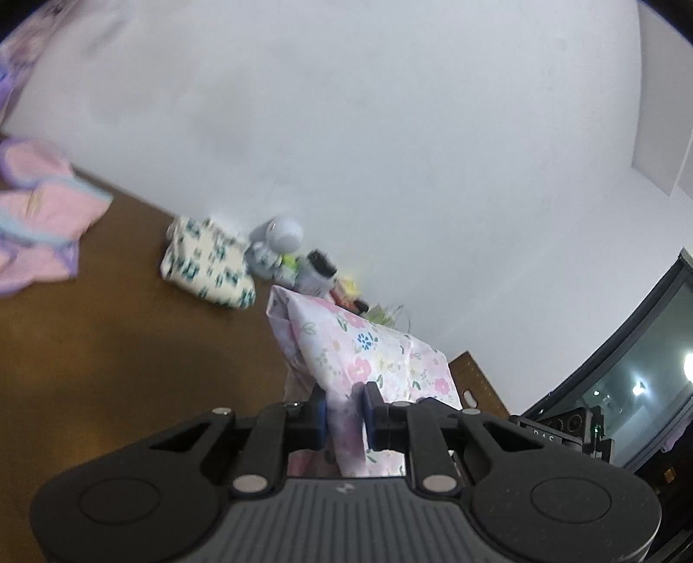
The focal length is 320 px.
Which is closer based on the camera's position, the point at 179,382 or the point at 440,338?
the point at 179,382

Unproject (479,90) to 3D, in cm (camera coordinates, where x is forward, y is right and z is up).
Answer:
(60.2, 32.5, 55.0)

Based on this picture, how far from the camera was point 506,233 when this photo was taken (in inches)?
45.41

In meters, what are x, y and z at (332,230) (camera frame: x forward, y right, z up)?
(0.776, -0.034, 0.206)

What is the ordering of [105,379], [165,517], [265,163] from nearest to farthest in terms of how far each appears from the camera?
[165,517], [105,379], [265,163]

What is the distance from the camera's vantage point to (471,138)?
71.8cm

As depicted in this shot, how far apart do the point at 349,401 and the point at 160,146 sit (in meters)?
0.544

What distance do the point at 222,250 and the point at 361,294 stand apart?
59.6 cm

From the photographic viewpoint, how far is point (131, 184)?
1.473 ft

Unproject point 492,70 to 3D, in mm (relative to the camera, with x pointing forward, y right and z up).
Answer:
(562, 357, 597)

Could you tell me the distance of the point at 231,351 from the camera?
0.428 metres

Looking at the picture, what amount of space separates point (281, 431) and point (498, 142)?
974mm

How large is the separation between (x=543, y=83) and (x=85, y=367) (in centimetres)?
116.7

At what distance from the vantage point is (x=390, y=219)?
833 millimetres

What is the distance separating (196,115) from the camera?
16.74 inches

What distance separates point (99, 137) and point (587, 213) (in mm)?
1947

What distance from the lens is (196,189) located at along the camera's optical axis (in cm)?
53.1

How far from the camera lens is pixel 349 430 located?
133 millimetres

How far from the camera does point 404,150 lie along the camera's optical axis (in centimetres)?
67.7

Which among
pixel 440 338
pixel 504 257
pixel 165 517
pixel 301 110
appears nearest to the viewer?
pixel 165 517

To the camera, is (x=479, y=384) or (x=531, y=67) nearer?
(x=531, y=67)

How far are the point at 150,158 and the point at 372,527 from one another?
0.603m

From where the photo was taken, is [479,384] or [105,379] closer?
[105,379]
